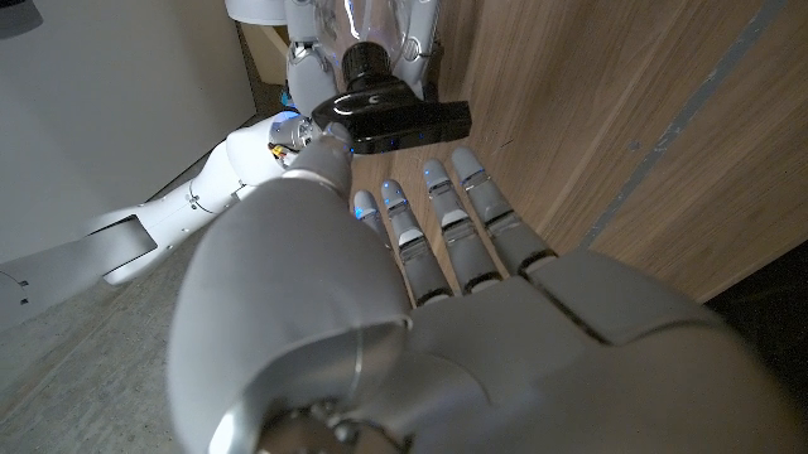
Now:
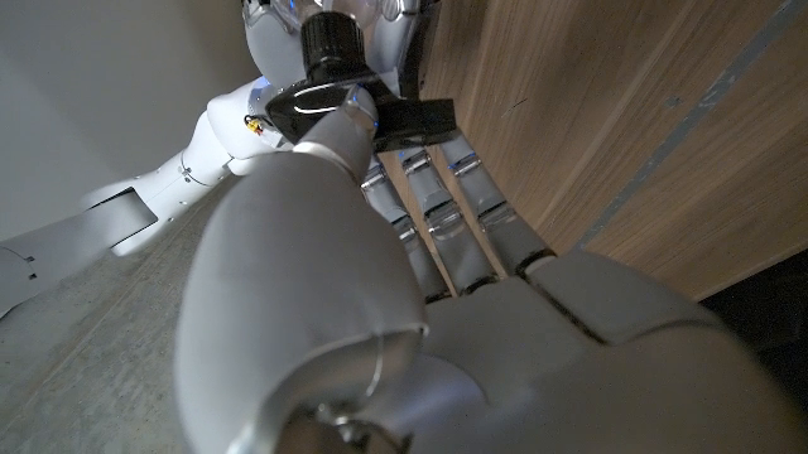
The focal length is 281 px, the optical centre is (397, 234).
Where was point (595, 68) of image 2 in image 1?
[571, 115]
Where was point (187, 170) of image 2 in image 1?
[195, 198]
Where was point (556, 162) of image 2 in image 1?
[540, 194]
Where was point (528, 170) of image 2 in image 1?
[516, 201]
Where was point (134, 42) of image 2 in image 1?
[134, 74]
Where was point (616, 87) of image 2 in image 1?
[590, 131]
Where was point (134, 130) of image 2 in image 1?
[125, 157]
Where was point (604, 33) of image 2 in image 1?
[577, 87]
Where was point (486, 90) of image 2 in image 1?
[479, 130]
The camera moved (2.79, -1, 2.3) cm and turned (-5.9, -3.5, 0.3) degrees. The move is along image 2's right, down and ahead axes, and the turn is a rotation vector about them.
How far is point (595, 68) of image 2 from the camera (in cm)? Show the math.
Same point in image 1: (571, 115)
Lens distortion: small, but non-square pixels can throw off triangulation
Depth ≈ 32.6 cm
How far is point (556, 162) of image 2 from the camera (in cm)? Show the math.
Same point in image 1: (540, 194)
Lens distortion: small
Without the rotation = (540, 194) rotated by (5.9, 3.5, -0.3) degrees = (565, 161)
Shift in x = 565 - 556 = 9 px, too small to triangulate
Depth ≈ 42.1 cm
